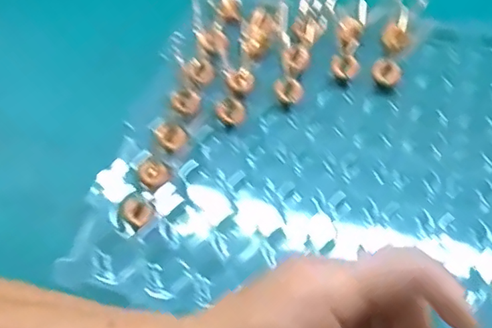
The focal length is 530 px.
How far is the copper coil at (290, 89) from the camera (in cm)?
41.8
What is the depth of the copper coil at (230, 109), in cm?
41.0
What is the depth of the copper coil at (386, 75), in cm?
41.7
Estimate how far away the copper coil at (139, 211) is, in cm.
37.8
